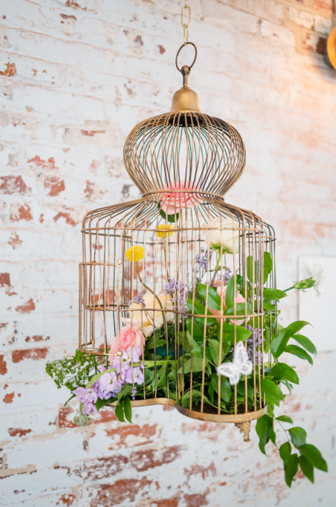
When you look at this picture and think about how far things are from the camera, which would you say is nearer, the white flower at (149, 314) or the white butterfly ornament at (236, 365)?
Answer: The white butterfly ornament.
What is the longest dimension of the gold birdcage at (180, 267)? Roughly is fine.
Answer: 24 inches.
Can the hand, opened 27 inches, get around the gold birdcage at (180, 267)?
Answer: Yes.
